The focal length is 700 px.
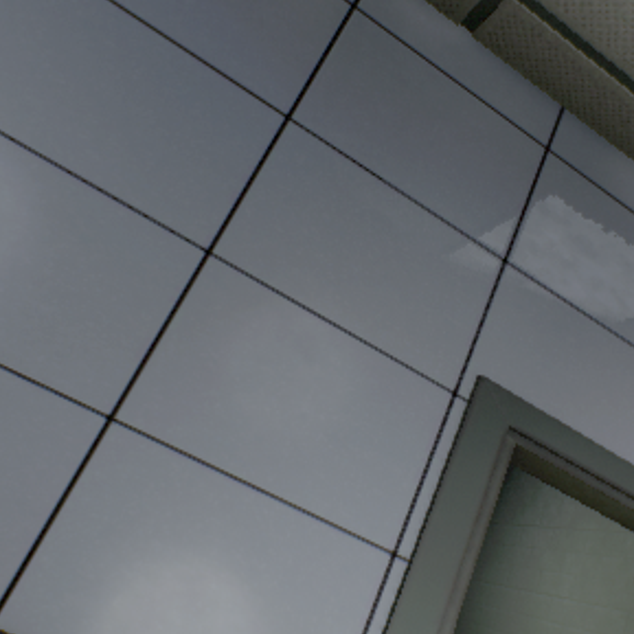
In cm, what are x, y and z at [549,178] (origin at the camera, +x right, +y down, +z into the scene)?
(83, -49, 237)

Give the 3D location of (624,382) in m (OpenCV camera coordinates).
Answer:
(1.06, 0.22, 2.28)

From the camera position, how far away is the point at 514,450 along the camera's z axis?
2.15m

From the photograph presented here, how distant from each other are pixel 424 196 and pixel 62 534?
4.43 ft

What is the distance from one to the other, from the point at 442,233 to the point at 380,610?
43.7 inches

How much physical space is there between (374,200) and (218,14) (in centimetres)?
69

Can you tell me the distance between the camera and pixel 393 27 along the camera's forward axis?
2.28m

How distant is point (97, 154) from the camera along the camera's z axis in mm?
1877

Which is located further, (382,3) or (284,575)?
(382,3)

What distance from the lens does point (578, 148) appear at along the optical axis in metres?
2.45

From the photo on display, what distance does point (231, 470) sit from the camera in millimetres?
1808

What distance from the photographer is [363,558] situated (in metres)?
1.87

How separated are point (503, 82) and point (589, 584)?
3670 mm

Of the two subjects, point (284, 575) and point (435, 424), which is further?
point (435, 424)

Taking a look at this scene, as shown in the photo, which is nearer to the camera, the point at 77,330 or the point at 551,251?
the point at 77,330

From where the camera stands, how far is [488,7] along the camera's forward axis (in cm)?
227

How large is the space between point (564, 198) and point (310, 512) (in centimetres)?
139

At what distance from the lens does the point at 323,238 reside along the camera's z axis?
203 cm

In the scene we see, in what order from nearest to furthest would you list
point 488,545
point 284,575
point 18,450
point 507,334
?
point 18,450
point 284,575
point 507,334
point 488,545

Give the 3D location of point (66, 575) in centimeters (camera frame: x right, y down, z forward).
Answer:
(-54, 57, 165)

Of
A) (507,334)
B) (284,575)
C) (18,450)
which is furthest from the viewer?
(507,334)

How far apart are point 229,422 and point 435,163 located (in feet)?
3.43

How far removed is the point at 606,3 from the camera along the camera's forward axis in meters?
2.03
